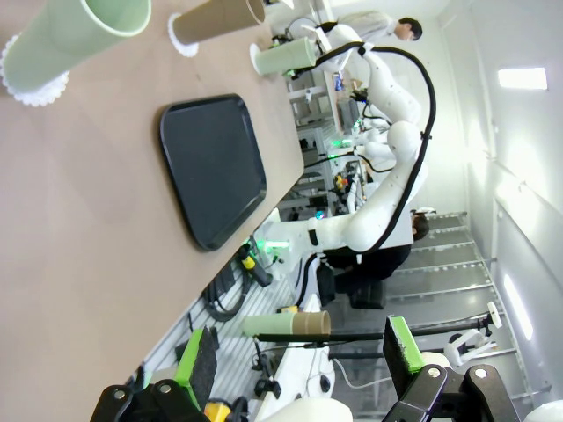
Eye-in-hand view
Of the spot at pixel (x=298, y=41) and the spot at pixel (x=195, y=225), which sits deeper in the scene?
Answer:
spot at pixel (x=298, y=41)
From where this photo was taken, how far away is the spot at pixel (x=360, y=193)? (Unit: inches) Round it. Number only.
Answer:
109
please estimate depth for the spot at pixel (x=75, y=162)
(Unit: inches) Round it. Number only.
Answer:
12
